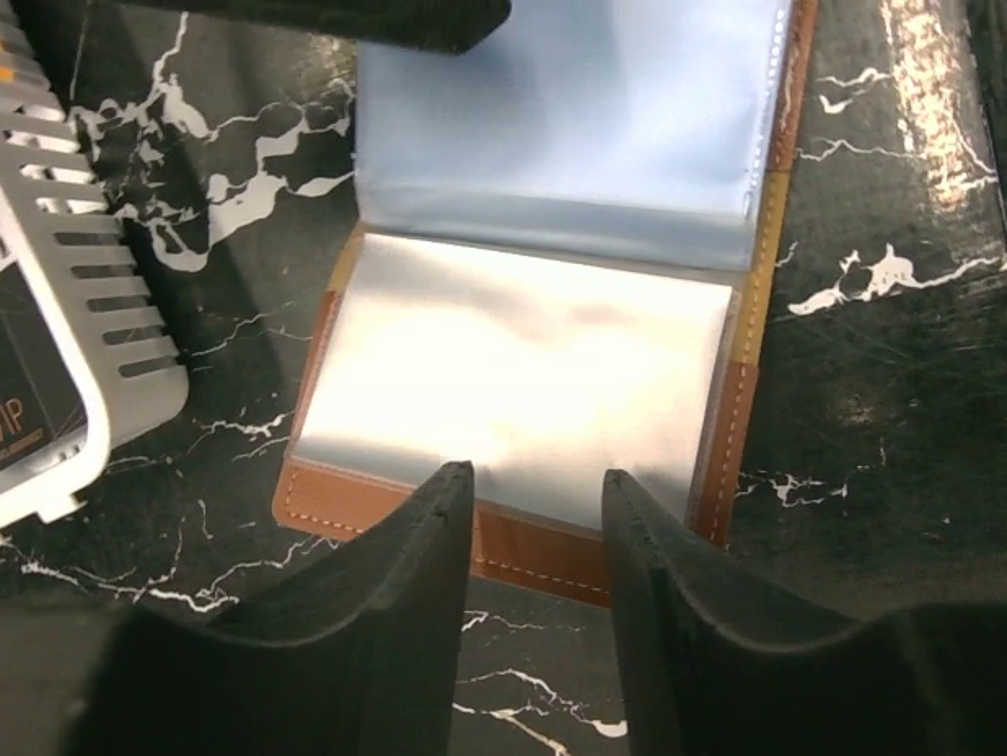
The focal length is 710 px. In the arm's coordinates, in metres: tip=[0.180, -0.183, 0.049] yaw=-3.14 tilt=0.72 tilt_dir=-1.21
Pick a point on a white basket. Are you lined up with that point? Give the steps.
White basket: at (7, 207)
Going straight down, the gripper lands at: (537, 477)
Gap right in the picture ≈ -0.132 m
Gap up in the picture ≈ 0.058 m
Picture right, in the arm's axes = (cos(yaw), sin(yaw)) = (cos(-3.14), sin(-3.14)) = (-1.000, -0.002)
Picture up, in the arm's axes = (-sin(yaw), cos(yaw)) = (0.002, -1.000)
Move = gap right * picture right + gap up * picture up = -0.132 * (-1.000, -0.002) + 0.058 * (0.002, -1.000) = (0.132, -0.058) m
Goal = tip + move = (0.180, -0.183) + (0.132, -0.058) = (0.312, -0.241) m
Length of the move = sqrt(0.132^2 + (-0.058)^2) = 0.144 m
Lined up (within 0.02 m)? 0.144 >= 0.02, so no
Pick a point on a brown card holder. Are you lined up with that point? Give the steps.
Brown card holder: at (540, 554)
Going straight down, the gripper lands at: (537, 477)
Gap right in the picture ≈ 0.002 m
Gap up in the picture ≈ -0.016 m
Picture right, in the arm's axes = (cos(yaw), sin(yaw)) = (cos(-3.14), sin(-3.14)) = (-1.000, -0.002)
Picture up, in the arm's axes = (-sin(yaw), cos(yaw)) = (0.002, -1.000)
Move = gap right * picture right + gap up * picture up = 0.002 * (-1.000, -0.002) + (-0.016) * (0.002, -1.000) = (-0.002, 0.016) m
Goal = tip + move = (0.180, -0.183) + (-0.002, 0.016) = (0.178, -0.167) m
Length of the move = sqrt((-0.002)^2 + 0.016^2) = 0.016 m
Lined up (within 0.02 m)? 0.016 < 0.02, so yes
